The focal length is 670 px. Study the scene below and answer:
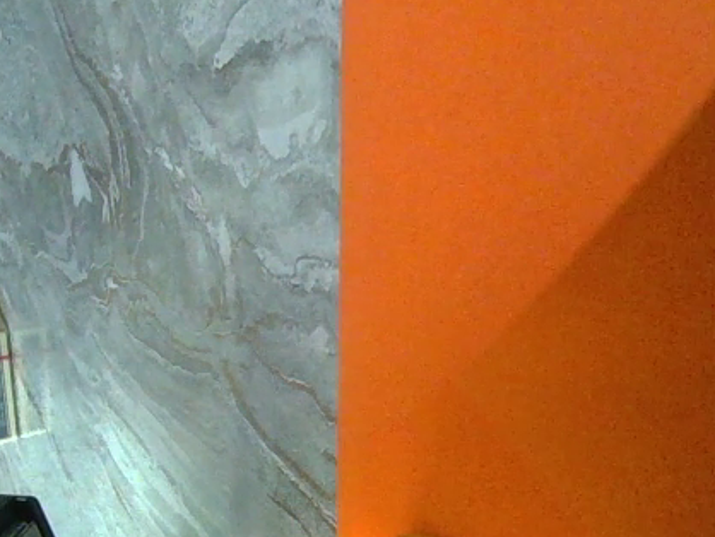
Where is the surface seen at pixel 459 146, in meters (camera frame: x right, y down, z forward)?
(0.012, -0.014, 0.076)

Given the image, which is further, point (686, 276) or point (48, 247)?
point (48, 247)

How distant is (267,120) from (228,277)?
0.036 m

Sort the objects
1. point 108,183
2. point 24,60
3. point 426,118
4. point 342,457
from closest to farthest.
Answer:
1. point 426,118
2. point 342,457
3. point 108,183
4. point 24,60

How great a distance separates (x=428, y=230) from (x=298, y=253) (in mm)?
36

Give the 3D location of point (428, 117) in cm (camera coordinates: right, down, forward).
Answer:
(0.8, -1.8, 8.0)

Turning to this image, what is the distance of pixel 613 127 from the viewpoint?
60mm

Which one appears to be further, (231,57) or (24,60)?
(24,60)

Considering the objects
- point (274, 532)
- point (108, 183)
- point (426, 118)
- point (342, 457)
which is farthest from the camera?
point (108, 183)

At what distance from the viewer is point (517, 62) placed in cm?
6.9

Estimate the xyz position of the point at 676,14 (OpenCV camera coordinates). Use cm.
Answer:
(2.6, -2.1, 5.5)

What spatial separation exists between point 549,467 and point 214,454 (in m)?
0.105

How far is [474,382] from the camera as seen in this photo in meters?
0.078

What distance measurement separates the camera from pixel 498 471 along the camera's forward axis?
76mm

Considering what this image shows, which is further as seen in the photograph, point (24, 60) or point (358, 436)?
point (24, 60)

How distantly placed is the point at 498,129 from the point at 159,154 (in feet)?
0.344

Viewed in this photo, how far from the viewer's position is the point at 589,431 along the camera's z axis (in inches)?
2.58

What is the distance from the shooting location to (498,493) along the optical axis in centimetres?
7.7

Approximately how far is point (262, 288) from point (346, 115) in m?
0.043

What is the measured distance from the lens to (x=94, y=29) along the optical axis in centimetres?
18.2

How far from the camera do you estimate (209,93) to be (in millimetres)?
131

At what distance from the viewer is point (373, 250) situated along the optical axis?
9.2 cm
